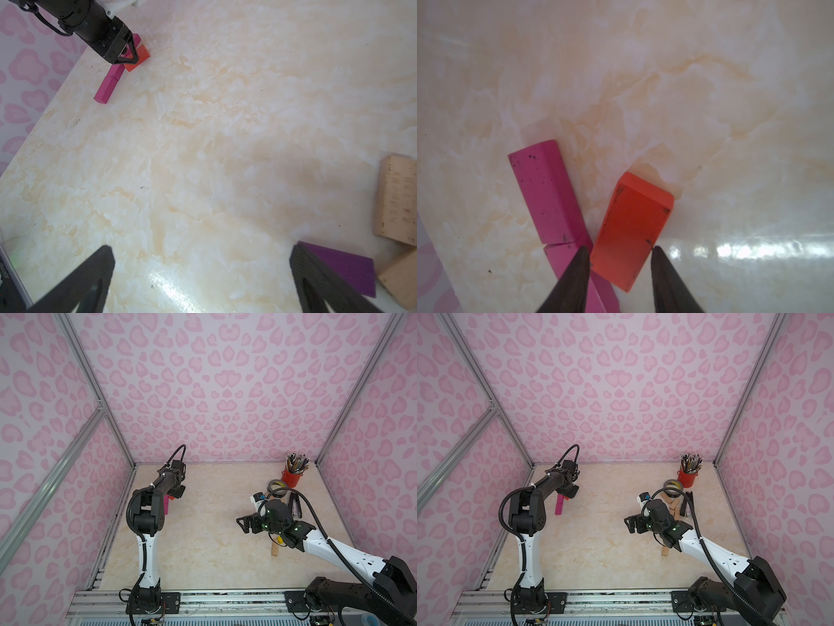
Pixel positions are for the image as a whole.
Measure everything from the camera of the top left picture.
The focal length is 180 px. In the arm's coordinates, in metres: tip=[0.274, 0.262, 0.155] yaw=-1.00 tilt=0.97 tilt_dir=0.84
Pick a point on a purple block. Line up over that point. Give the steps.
Purple block: pixel (345, 265)
Spot straight below the gripper: (243, 251)
Gap right in the image ≈ 0.095 m
Gap up in the image ≈ -0.010 m
Image right, in the arm's axes = (cos(yaw), sin(yaw)) = (cos(-1.00), sin(-1.00)) = (0.540, -0.841)
Image up, in the arm's axes = (-sin(yaw), cos(yaw)) = (0.841, 0.540)
Move = gap right × image right + gap up × image up = 0.095 × (0.540, -0.841) + (-0.010) × (0.841, 0.540) = (0.043, -0.085) m
Goal = tip + move = (0.274, 0.262) + (0.043, -0.085) = (0.317, 0.177) m
Distance to move = √(0.043² + (-0.085)²) = 0.095 m
Lined up before moving (within 0.02 m)? 0.095 ≥ 0.02, so no
